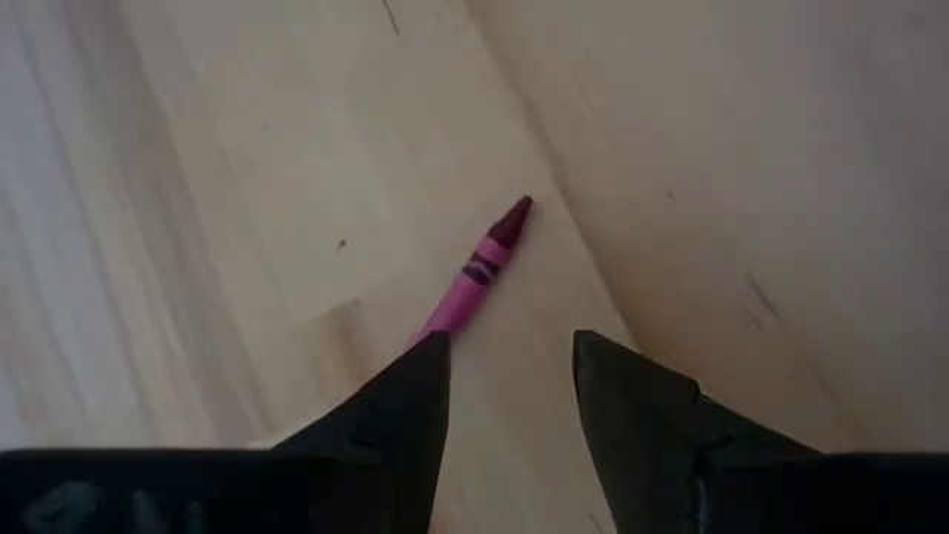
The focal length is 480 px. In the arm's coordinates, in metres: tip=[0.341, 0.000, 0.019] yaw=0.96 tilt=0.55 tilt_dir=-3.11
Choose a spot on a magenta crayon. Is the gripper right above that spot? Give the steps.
Magenta crayon: at (463, 298)
Spot straight below the gripper: (545, 347)
Error right in the picture ≈ -0.022 m
Error up in the picture ≈ 0.014 m
Picture right, in the arm's axes = (cos(yaw), sin(yaw)) = (cos(0.96), sin(0.96)) = (0.574, 0.819)
Picture up, in the arm's axes = (-sin(yaw), cos(yaw)) = (-0.819, 0.574)
Move = error right · picture right + error up · picture up = -0.022 · (0.574, 0.819) + 0.014 · (-0.819, 0.574) = (-0.024, -0.010) m
Goal = tip + move = (0.341, 0.000) + (-0.024, -0.010) = (0.317, -0.010) m
Length of the move = √((-0.024)² + (-0.010)²) = 0.026 m
Lined up (within 0.02 m)? 0.026 ≥ 0.02, so no
